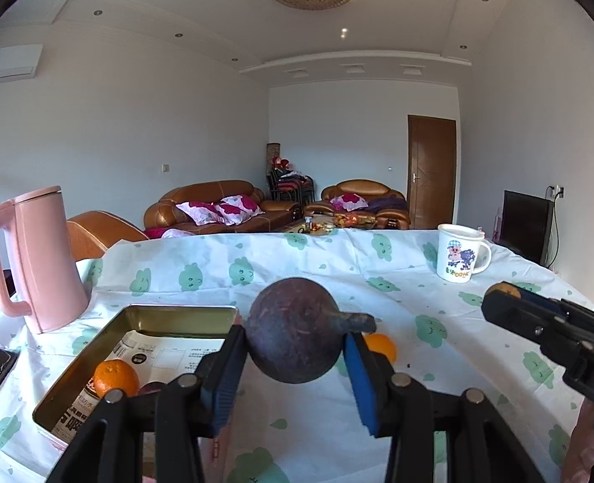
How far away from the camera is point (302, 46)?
9.799 feet

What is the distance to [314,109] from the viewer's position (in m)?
4.401

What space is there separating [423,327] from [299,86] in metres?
5.167

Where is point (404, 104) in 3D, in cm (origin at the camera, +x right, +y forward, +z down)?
(189.9, 384.0, -247.5)

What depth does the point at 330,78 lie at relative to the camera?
4.069 meters

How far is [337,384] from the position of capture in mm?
210

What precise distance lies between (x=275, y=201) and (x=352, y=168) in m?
1.543

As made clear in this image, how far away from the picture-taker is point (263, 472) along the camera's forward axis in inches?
4.74

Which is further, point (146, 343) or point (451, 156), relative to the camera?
point (451, 156)

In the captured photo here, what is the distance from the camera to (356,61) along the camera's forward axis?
325.5 centimetres

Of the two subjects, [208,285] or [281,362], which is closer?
[281,362]

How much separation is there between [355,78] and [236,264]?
15.765ft

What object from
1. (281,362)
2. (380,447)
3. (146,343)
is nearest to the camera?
(281,362)

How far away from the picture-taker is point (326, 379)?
21.7cm

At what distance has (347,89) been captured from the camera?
4106 millimetres

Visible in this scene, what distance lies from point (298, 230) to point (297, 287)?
209.1 cm

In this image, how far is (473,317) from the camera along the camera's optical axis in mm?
300

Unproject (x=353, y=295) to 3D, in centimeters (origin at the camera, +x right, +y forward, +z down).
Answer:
(8.5, 37.7, 8.1)

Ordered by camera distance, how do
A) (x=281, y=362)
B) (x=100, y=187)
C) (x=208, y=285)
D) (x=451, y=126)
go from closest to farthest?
(x=281, y=362) < (x=208, y=285) < (x=100, y=187) < (x=451, y=126)

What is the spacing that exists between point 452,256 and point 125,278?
610mm

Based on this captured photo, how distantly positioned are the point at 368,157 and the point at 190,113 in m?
2.998

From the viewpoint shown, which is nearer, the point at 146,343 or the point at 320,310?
the point at 320,310

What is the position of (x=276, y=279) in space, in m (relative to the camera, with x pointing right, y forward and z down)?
(-0.036, 0.440, 0.065)
